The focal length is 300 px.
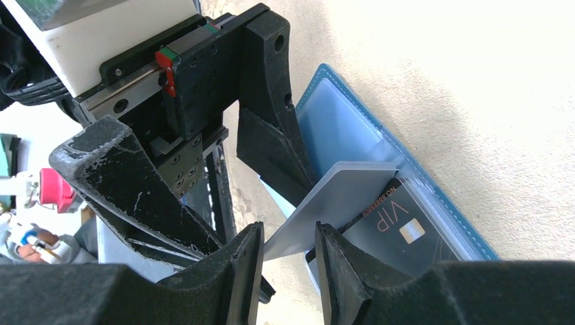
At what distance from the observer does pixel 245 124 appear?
17.4cm

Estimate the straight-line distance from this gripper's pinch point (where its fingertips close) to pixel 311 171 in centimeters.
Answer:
4.7

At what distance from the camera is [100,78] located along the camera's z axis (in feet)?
0.345

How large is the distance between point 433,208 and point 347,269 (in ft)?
0.271

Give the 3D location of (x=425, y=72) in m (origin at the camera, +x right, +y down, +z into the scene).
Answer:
(0.069, -0.048, 0.152)

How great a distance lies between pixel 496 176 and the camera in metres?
0.129

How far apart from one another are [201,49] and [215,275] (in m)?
0.088

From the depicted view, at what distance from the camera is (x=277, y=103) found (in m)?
0.151

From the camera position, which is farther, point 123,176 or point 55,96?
point 55,96

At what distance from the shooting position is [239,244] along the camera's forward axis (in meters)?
0.108

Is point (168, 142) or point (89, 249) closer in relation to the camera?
point (168, 142)

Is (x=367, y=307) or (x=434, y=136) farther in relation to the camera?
(x=434, y=136)

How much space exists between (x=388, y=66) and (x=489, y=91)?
5.6 centimetres

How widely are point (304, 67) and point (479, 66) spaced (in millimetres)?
117

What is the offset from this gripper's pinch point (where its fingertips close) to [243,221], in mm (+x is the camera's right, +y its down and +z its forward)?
(-43, 16, 128)

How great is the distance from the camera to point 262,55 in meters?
0.132

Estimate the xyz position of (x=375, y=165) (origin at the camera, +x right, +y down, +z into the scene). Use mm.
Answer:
(38, 0, 136)

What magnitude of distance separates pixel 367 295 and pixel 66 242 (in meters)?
1.204

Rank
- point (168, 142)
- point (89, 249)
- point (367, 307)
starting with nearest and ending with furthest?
point (367, 307) < point (168, 142) < point (89, 249)

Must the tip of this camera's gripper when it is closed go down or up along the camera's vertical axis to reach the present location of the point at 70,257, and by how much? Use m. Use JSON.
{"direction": "down", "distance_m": 0.259}

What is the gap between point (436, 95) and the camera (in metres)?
0.148

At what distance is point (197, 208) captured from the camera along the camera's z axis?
0.340 meters

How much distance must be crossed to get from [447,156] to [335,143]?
0.205ft

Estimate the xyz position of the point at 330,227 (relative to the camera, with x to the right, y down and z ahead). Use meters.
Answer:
(0.017, 0.027, 0.131)

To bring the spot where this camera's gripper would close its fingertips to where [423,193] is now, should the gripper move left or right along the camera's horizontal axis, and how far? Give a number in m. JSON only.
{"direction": "right", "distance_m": 0.067}

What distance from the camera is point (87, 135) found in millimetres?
88

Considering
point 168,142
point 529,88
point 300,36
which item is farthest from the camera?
point 300,36
